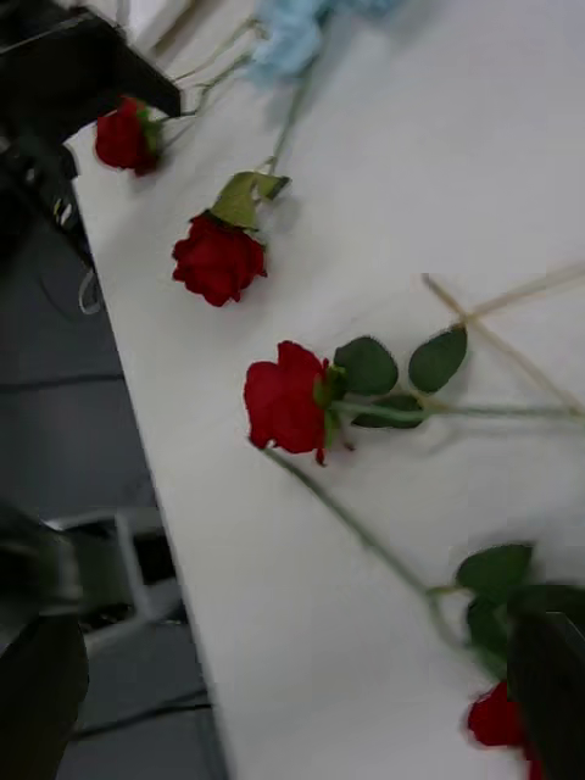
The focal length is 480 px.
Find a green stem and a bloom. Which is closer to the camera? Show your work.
Green stem: at (346, 407), depth ≈ 34.4 cm
Bloom: at (216, 261), depth ≈ 41.3 cm
Compare the depths: 34.4 < 41.3
Closer: green stem
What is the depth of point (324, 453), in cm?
38.4
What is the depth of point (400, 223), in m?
0.381
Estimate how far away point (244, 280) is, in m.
0.440
